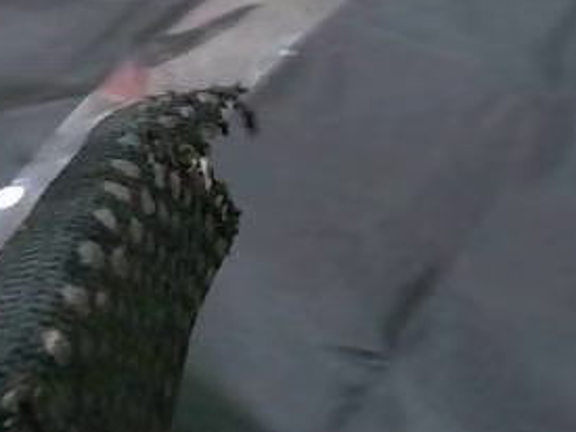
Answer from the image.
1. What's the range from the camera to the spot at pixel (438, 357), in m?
Roughly 0.225 m from the viewpoint.
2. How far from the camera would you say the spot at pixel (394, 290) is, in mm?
Roughly 242 mm.
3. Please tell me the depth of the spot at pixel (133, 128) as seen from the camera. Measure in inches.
About 3.5 in from the camera.
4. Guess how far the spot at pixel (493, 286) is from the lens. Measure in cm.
The spot at pixel (493, 286) sits about 23.8 cm away.
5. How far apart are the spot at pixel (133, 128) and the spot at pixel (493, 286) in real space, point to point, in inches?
Estimated: 6.7 in.
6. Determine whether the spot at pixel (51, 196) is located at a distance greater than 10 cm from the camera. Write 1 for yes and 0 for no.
0
